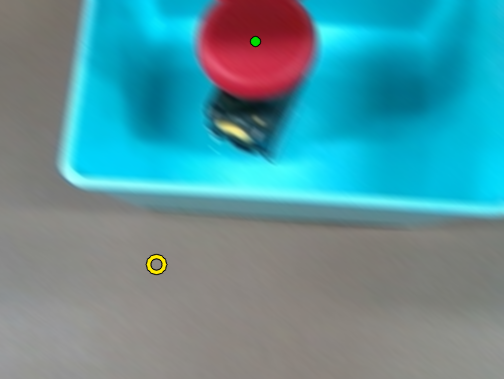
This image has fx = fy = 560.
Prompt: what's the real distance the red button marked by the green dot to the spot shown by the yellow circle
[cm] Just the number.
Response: 11.0

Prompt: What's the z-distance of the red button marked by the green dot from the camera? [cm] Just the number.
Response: 17.5

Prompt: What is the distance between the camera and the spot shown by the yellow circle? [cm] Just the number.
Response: 23.9

